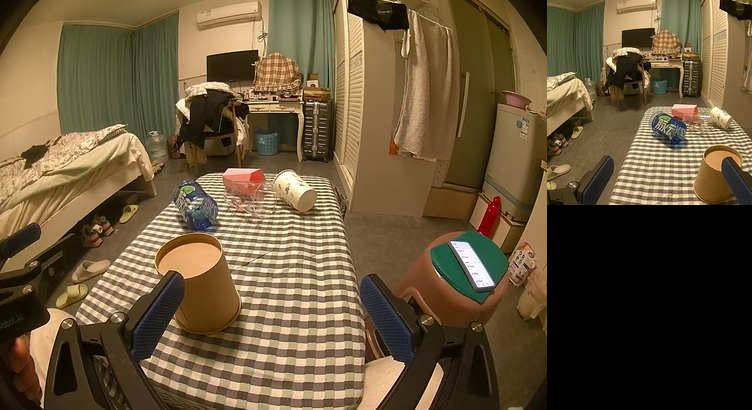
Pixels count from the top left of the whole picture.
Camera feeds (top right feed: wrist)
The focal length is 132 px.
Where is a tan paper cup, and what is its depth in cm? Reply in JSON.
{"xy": [712, 179], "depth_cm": 19.2}
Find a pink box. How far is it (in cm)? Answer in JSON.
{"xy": [684, 110], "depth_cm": 51.2}
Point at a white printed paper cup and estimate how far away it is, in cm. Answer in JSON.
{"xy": [721, 120], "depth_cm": 45.0}
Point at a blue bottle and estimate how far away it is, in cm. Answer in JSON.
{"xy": [668, 127], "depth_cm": 37.2}
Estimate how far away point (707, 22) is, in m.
1.768
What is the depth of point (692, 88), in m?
2.434
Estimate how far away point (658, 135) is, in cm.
43.1
